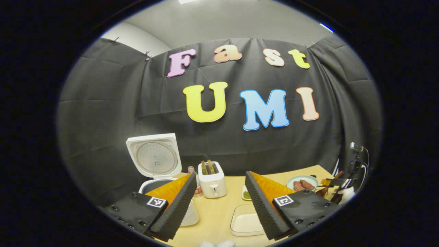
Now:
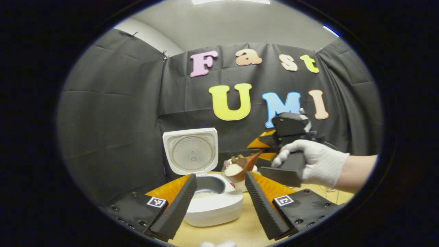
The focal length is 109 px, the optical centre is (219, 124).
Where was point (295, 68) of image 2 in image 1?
[282, 63]
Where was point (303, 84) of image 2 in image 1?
[290, 81]
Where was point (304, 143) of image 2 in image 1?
moved
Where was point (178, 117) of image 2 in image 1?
[155, 118]
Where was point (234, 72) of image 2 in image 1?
[211, 70]
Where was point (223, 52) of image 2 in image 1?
[202, 49]
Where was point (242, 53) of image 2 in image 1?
[222, 49]
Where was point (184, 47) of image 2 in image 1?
[173, 45]
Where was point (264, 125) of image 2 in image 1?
[242, 127]
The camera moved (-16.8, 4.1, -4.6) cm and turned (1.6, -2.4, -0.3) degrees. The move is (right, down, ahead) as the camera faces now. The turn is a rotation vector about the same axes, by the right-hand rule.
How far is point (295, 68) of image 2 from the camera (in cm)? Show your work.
In image 1: (282, 63)
Lens distortion: too large to triangulate
Estimated depth ≈ 75.3 cm
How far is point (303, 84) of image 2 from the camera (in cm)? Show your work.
In image 1: (290, 81)
Lens distortion: too large to triangulate
Estimated depth ≈ 74.5 cm
